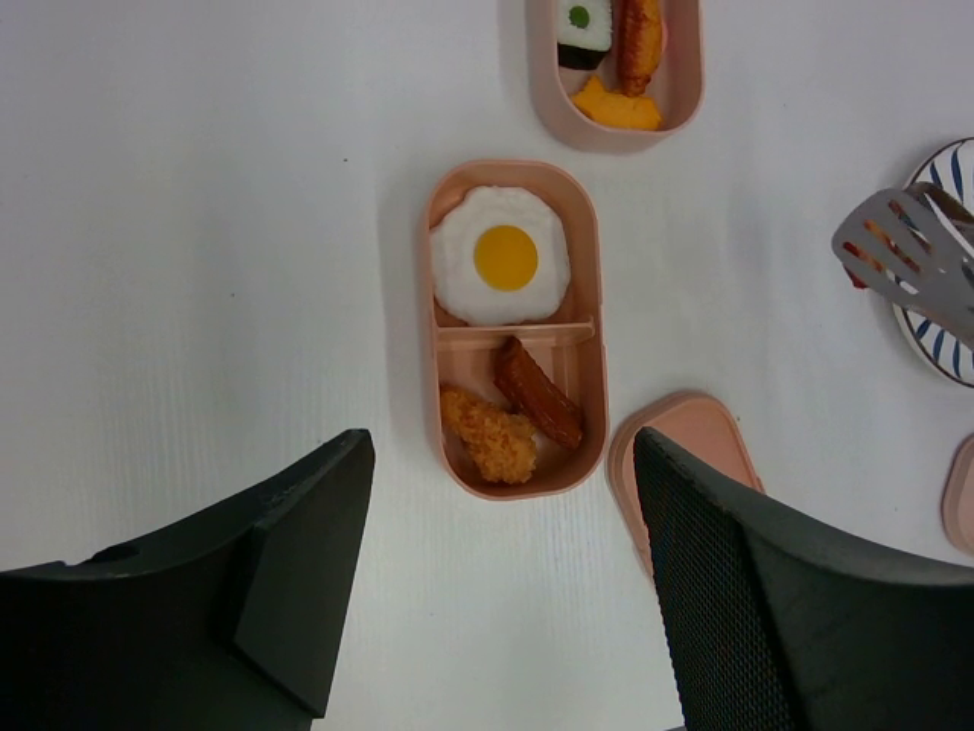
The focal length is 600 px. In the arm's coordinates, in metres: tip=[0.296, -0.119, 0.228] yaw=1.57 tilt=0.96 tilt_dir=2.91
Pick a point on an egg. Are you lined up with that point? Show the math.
Egg: pixel (502, 273)
Spot straight below the gripper: (393, 417)
Offset right in the image ≈ 0.063 m
Offset up in the image ≈ 0.086 m
Image right, in the arm's axes = (cos(yaw), sin(yaw)) = (cos(1.57), sin(1.57)) = (0.001, 1.000)
Image up, in the arm's axes = (-sin(yaw), cos(yaw)) = (-1.000, 0.001)
Move = offset right × image right + offset up × image up = 0.063 × (0.001, 1.000) + 0.086 × (-1.000, 0.001) = (-0.086, 0.063) m
New position = tip + move = (0.296, -0.119) + (-0.086, 0.063) = (0.210, -0.056) m
Distance to move = √((-0.086)² + 0.063²) = 0.107 m
Lined up (within 0.02 m)? 0.107 ≥ 0.02, so no
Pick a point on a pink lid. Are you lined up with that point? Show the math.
Pink lid: pixel (697, 422)
Spot straight below the gripper: (393, 417)
Offset right in the image ≈ 0.206 m
Offset up in the image ≈ -0.006 m
Image right, in the arm's axes = (cos(yaw), sin(yaw)) = (cos(1.57), sin(1.57)) = (0.001, 1.000)
Image up, in the arm's axes = (-sin(yaw), cos(yaw)) = (-1.000, 0.001)
Move = offset right × image right + offset up × image up = 0.206 × (0.001, 1.000) + (-0.006) × (-1.000, 0.001) = (0.006, 0.206) m
New position = tip + move = (0.296, -0.119) + (0.006, 0.206) = (0.302, 0.087) m
Distance to move = √(0.006² + 0.206²) = 0.206 m
Lined up (within 0.02 m)? 0.206 ≥ 0.02, so no
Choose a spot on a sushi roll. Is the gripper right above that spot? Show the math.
Sushi roll: pixel (572, 29)
Spot straight below the gripper: (393, 417)
Offset right in the image ≈ 0.102 m
Offset up in the image ≈ 0.233 m
Image right, in the arm's axes = (cos(yaw), sin(yaw)) = (cos(1.57), sin(1.57)) = (0.001, 1.000)
Image up, in the arm's axes = (-sin(yaw), cos(yaw)) = (-1.000, 0.001)
Move = offset right × image right + offset up × image up = 0.102 × (0.001, 1.000) + 0.233 × (-1.000, 0.001) = (-0.233, 0.102) m
New position = tip + move = (0.296, -0.119) + (-0.233, 0.102) = (0.063, -0.017) m
Distance to move = √((-0.233)² + 0.102²) = 0.254 m
Lined up (within 0.02 m)? 0.254 ≥ 0.02, so no
